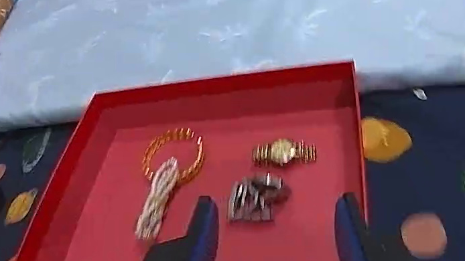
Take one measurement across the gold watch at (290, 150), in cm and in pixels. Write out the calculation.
Physical size ≈ 4.8 cm
Edge pixels: (253, 158), (314, 146)
Size in pixels = √((314 - 253)² + (158 - 146)²) = 62 px
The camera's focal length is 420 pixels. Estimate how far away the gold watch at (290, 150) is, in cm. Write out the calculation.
Distance from the camera = focal length × physical size / size in pixels = 420 × 4.8 / 62 = 32.5 cm
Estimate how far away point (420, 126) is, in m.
0.315
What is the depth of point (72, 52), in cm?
46.2
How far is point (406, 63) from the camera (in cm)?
33.2
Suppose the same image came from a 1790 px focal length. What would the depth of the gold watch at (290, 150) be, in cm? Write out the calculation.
Distance from the camera = focal length × physical size / size in pixels = 1790 × 4.8 / 62 = 138.6 cm
